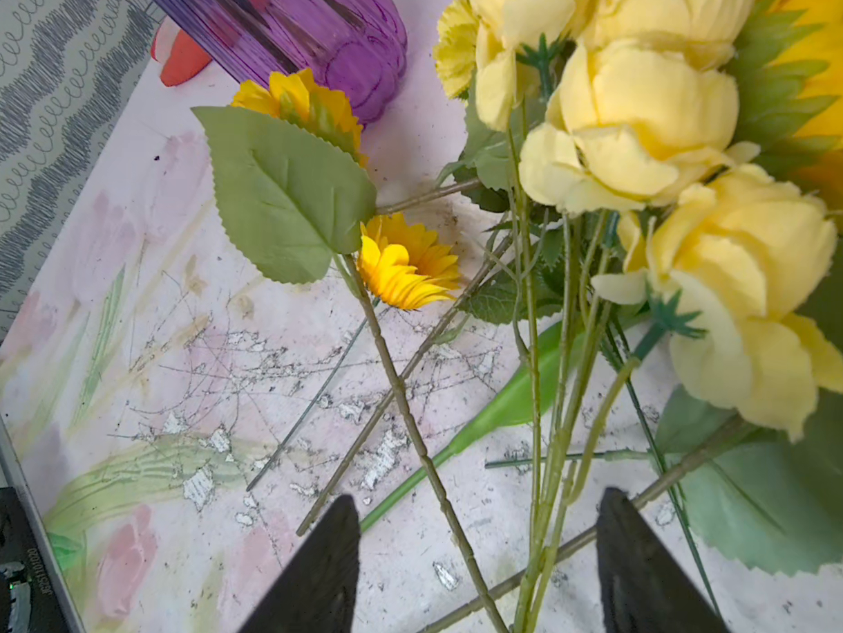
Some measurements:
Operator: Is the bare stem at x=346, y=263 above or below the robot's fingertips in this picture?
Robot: above
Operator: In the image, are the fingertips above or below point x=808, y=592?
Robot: above
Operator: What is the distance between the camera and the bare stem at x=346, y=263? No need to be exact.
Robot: approx. 24 cm
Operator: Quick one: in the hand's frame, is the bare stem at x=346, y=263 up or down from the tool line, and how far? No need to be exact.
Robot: down: 2 cm
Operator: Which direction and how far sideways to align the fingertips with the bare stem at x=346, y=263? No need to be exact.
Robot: left: 7 cm
